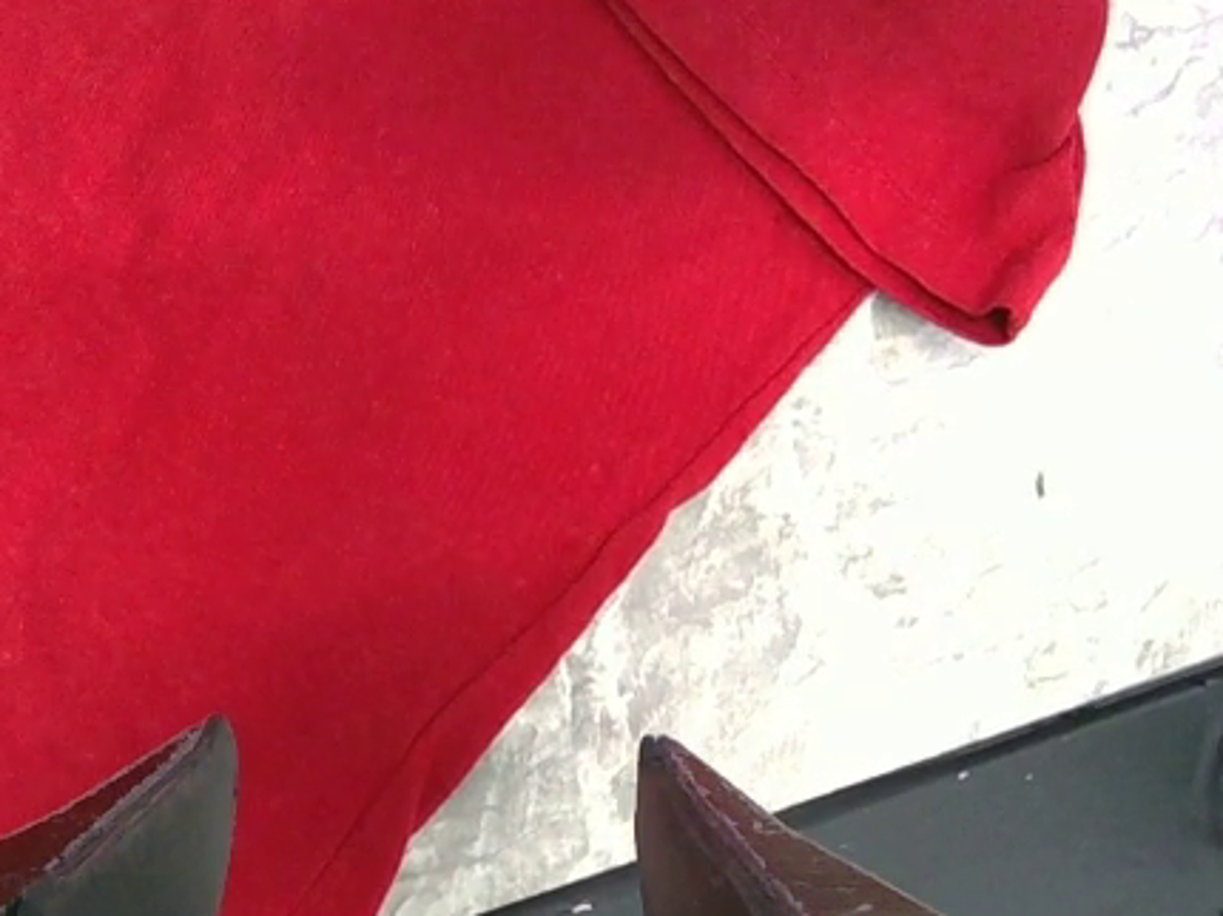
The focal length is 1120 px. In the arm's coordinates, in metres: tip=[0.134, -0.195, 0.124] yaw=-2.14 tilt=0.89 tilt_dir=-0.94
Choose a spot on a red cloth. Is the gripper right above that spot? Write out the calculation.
Red cloth: pixel (112, 339)
Spot straight below the gripper: (250, 668)
Error right in the image ≈ -0.030 m
Error up in the image ≈ 0.071 m
Image right, in the arm's axes = (cos(yaw), sin(yaw)) = (cos(-2.14), sin(-2.14)) = (-0.539, -0.842)
Image up, in the arm's axes = (-sin(yaw), cos(yaw)) = (0.842, -0.539)
Move = error right * image right + error up * image up = -0.030 * (-0.539, -0.842) + 0.071 * (0.842, -0.539) = (0.076, -0.013) m
New position = tip + move = (0.134, -0.195) + (0.076, -0.013) = (0.210, -0.208) m
Distance to move = sqrt(0.076^2 + (-0.013)^2) = 0.077 m
Lined up (within 0.02 m)? 0.077 >= 0.02, so no
